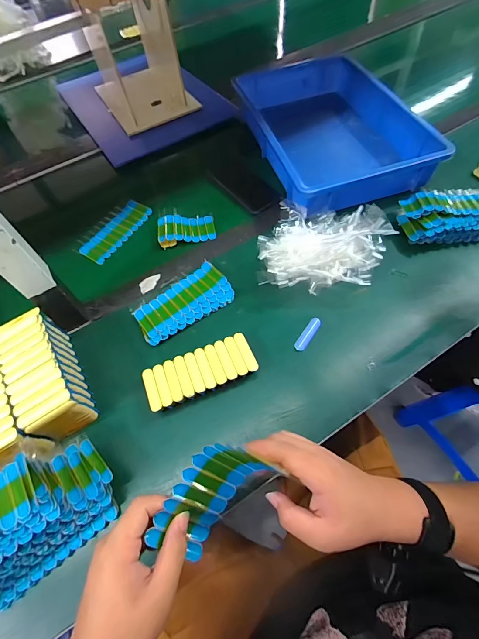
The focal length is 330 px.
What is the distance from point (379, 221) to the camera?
47.4 centimetres

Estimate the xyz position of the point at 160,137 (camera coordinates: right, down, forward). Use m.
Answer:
(-0.194, -0.447, 0.803)

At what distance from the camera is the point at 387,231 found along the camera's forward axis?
1.507 feet

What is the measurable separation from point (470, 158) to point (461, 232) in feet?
1.744

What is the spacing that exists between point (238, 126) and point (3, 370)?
2.394 feet

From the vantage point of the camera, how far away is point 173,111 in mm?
836

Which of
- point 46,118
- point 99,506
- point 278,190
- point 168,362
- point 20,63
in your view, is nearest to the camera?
point 99,506

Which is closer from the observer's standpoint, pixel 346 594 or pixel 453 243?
pixel 346 594

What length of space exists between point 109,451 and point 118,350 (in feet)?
0.476

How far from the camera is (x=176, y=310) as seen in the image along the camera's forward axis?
1.710 ft

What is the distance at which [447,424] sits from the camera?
3.969 ft

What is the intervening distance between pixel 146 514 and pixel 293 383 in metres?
0.253

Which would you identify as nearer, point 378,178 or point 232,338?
point 232,338

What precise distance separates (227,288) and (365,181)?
336 millimetres

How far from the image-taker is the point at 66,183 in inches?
49.71

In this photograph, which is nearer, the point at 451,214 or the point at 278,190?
the point at 451,214

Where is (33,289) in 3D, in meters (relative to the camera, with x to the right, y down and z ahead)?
(-0.275, -0.040, 0.436)

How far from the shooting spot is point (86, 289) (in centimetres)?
56.6

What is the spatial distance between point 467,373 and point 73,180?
1.429 meters

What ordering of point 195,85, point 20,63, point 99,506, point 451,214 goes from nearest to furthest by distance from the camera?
point 99,506, point 451,214, point 195,85, point 20,63

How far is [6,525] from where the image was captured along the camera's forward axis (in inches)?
12.86

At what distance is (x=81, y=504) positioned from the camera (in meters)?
0.367

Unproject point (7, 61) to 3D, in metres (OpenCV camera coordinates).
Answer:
(-0.728, -0.809, 1.025)
